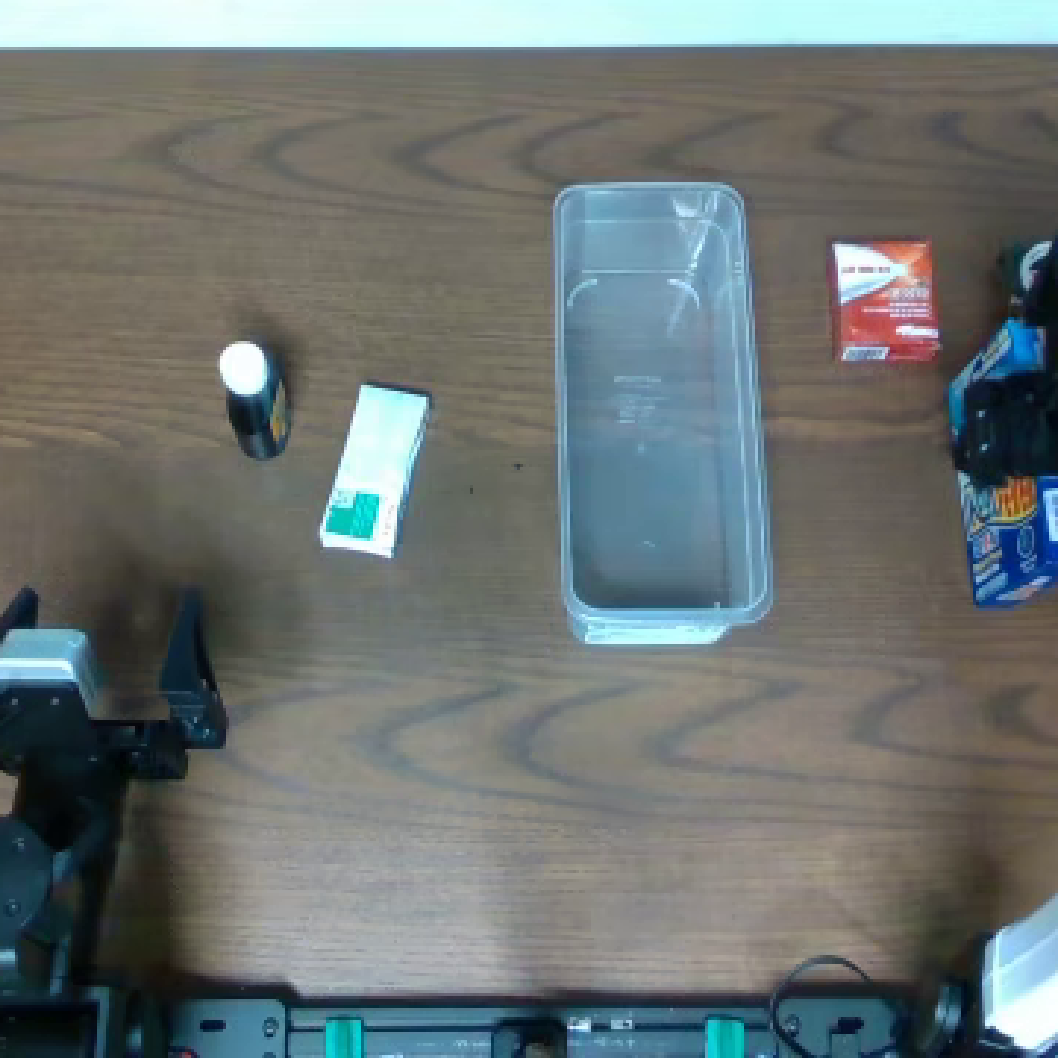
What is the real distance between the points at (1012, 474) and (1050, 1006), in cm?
32.1
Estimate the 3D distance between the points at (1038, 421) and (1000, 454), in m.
0.033
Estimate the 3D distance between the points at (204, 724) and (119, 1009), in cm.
14.7
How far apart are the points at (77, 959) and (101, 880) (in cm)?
4.0
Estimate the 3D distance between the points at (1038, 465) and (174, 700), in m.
0.529
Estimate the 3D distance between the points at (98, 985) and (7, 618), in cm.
20.7
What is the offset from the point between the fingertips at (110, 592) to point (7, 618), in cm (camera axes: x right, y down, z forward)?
-5.1, 1.3, -2.3
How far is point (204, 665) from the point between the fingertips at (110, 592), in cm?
6.9
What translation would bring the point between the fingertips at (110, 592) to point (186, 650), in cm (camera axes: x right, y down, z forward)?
5.2, 2.9, -4.5
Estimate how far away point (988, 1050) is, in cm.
67.2
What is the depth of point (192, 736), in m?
0.735
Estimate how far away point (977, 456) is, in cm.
84.0
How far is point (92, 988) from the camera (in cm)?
64.9
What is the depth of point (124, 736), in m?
0.688
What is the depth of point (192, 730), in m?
0.725
